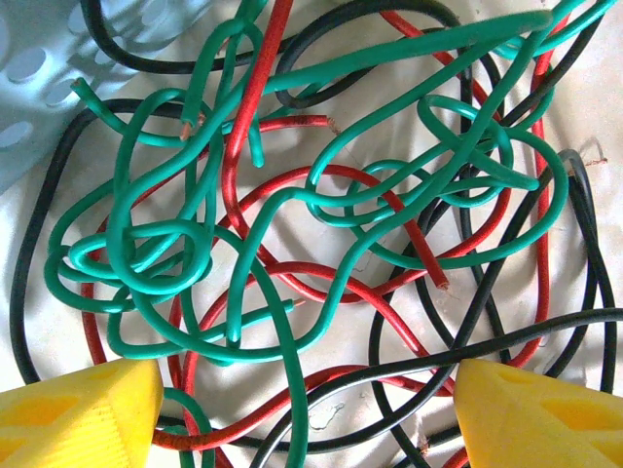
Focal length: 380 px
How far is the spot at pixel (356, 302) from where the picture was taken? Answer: 12.0 cm.
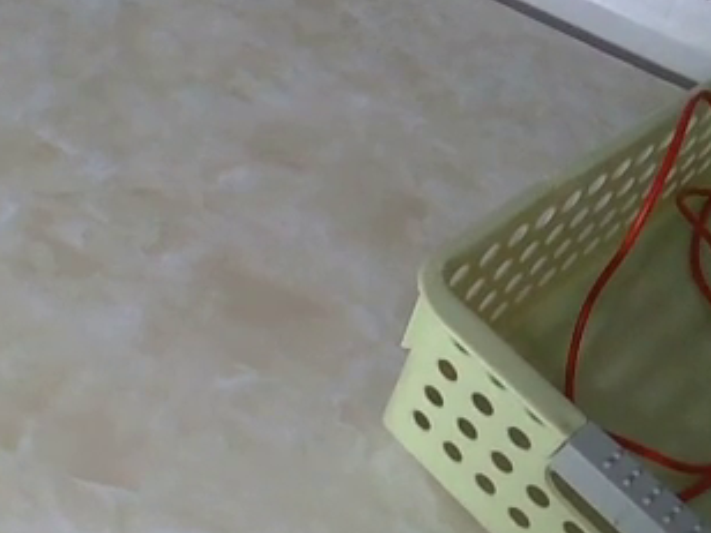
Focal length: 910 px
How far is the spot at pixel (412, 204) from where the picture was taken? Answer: 40.7 cm.
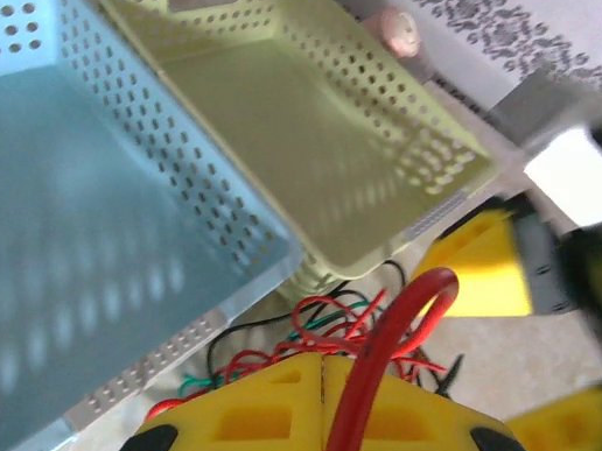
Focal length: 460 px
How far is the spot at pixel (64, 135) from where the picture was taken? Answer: 35.3 cm.
